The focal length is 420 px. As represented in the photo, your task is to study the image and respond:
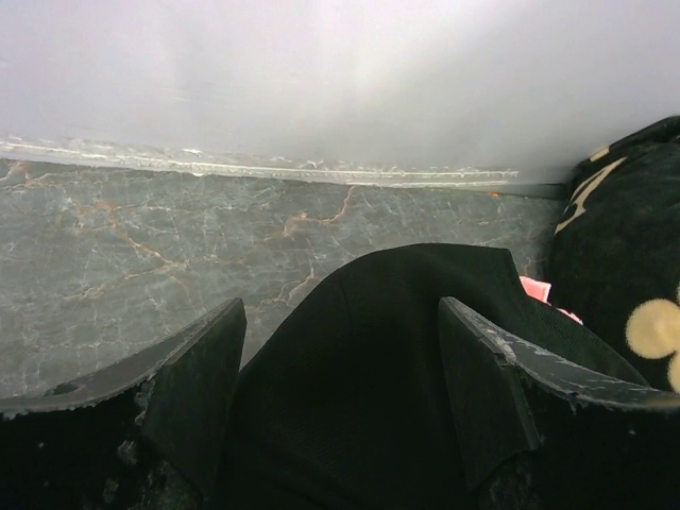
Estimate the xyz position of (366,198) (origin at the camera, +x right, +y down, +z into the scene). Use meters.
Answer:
(0.022, -0.062, 0.462)

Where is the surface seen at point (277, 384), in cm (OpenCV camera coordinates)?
(-2.3, 4.4, 13.9)

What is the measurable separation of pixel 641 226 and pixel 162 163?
0.451 metres

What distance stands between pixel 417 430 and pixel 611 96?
458 millimetres

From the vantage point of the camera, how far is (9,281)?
0.305 m

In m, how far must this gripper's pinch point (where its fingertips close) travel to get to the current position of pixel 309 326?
0.013

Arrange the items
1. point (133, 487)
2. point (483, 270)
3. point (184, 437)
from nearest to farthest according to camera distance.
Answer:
point (133, 487) → point (184, 437) → point (483, 270)

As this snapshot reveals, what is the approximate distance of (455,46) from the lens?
327mm

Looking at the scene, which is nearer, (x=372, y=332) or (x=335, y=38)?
(x=372, y=332)

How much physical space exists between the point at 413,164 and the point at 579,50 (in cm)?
18.6

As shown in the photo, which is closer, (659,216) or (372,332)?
(372,332)

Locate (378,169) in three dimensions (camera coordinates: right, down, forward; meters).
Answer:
(0.036, -0.094, 0.461)

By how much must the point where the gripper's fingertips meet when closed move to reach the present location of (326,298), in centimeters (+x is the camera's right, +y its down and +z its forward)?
(-0.5, -0.3, 1.0)

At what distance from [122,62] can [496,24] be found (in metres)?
0.276

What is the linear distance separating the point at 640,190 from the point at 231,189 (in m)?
0.415

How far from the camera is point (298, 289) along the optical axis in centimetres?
38.7

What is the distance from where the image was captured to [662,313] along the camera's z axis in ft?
1.098

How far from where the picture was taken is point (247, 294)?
36.7 centimetres

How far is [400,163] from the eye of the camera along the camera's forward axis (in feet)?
1.524

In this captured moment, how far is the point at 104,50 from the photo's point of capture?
0.275 metres

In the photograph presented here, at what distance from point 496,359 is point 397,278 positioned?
0.075 metres

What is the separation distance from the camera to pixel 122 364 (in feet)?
0.288

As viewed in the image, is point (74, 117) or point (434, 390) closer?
point (434, 390)

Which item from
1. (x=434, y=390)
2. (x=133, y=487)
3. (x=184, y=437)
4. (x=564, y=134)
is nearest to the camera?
(x=133, y=487)

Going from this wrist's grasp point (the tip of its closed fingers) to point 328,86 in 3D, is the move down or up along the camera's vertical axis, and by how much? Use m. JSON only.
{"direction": "up", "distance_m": 0.156}

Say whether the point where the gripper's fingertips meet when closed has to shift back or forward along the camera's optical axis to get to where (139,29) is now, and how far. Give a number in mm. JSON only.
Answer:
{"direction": "forward", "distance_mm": 116}

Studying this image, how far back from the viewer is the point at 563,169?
0.579 meters
